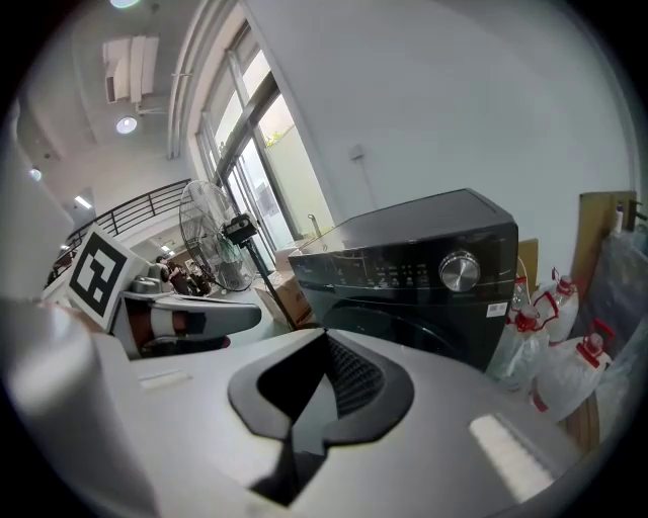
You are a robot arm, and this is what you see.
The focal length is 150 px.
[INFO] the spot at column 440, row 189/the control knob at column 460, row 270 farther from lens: the spot at column 440, row 189
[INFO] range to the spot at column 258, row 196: 219.7 cm
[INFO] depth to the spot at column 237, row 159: 212.5 cm
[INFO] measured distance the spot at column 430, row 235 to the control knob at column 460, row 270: 7.0 cm
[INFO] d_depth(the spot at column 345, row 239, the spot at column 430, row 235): 19.9 cm
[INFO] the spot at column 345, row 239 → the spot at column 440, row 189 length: 69.9 cm
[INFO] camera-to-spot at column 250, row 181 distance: 216.9 cm
